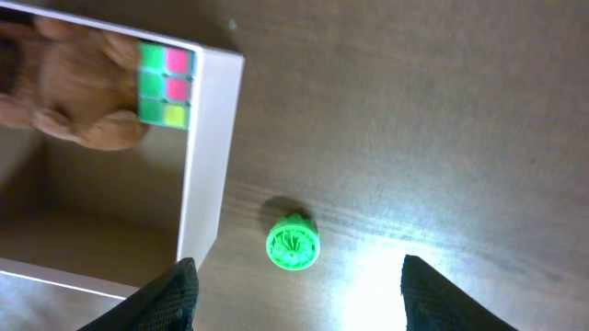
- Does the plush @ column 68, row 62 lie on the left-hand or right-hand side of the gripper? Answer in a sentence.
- With respect to the fingers, the plush @ column 68, row 62 is located on the left.
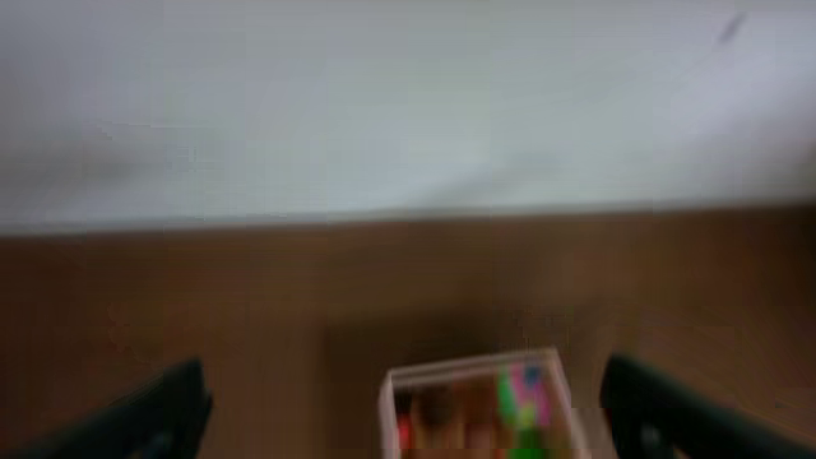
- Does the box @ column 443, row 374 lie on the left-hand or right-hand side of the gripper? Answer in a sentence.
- With respect to the fingers, the box @ column 443, row 374 is located on the right.
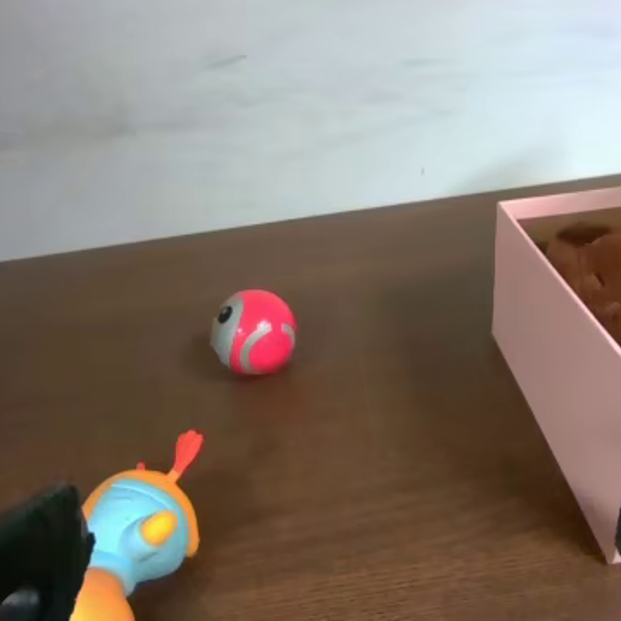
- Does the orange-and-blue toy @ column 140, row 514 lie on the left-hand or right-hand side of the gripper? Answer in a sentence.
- With respect to the fingers, the orange-and-blue toy @ column 140, row 514 is located on the left.
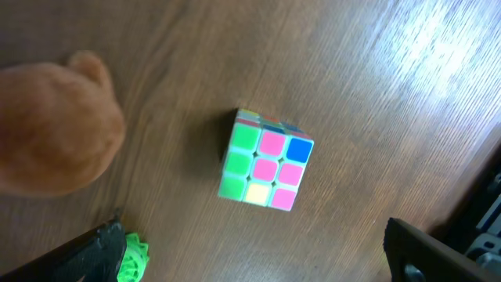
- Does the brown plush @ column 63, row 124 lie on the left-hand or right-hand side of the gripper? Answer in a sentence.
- With respect to the fingers, the brown plush @ column 63, row 124 is located on the left.
